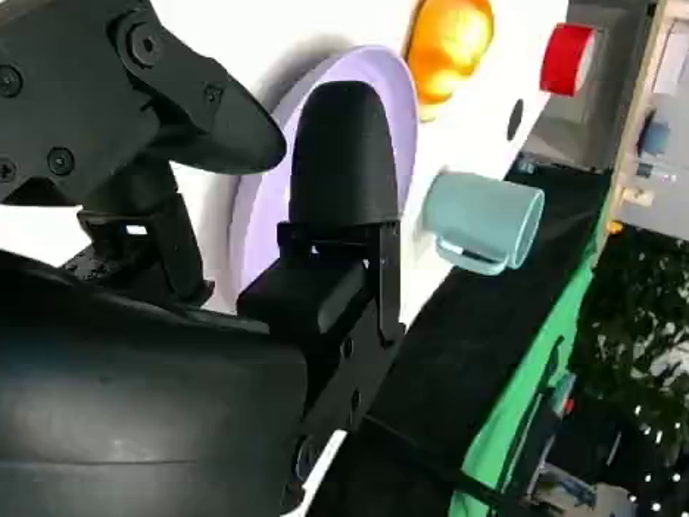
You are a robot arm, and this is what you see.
Question: What's the distance from my viewpoint to the spot at (629, 343)?
Answer: Approx. 3.96 m.

Question: What's the distance from my viewpoint to the spot at (286, 5)?
Answer: Approx. 0.28 m.

Question: What's the distance from my viewpoint to the spot at (230, 298)?
Answer: Approx. 0.32 m.

Question: What's the distance from my viewpoint to the spot at (599, 408)?
Answer: Approx. 2.91 m.

Question: What's the distance from my viewpoint to the spot at (651, 503)?
Answer: Approx. 4.54 m.

Question: What's the distance from my viewpoint to the spot at (21, 231)?
Answer: Approx. 0.20 m.

Question: depth from camera for the spot at (595, 475)
Answer: Approx. 2.92 m.

